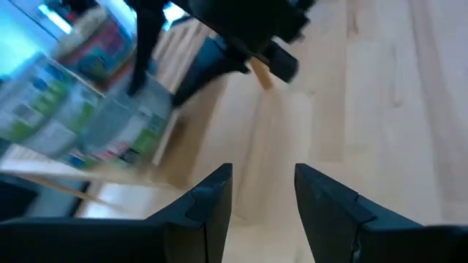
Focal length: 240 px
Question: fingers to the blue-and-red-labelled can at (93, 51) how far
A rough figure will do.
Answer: It's 24 cm.

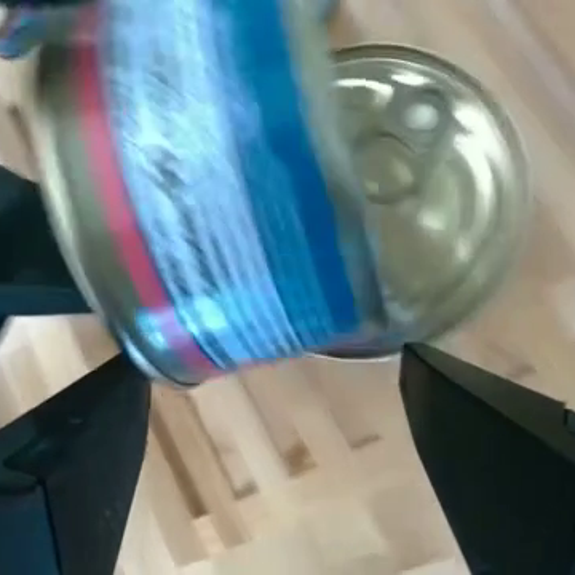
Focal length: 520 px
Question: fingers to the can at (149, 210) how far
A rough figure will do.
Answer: It's 5 cm.

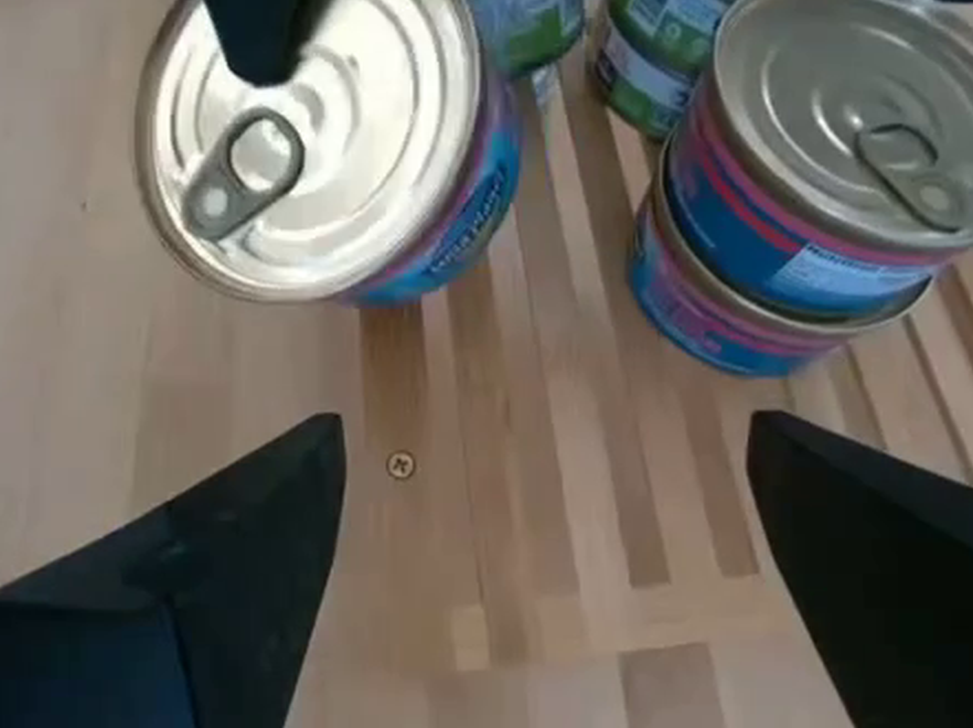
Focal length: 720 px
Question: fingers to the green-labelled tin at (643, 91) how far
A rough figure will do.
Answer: It's 19 cm.

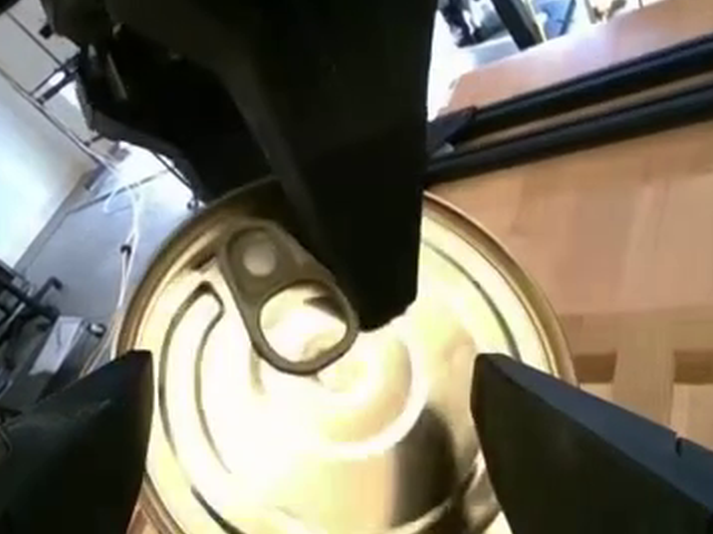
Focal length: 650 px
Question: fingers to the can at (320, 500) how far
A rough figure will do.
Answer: It's 3 cm.

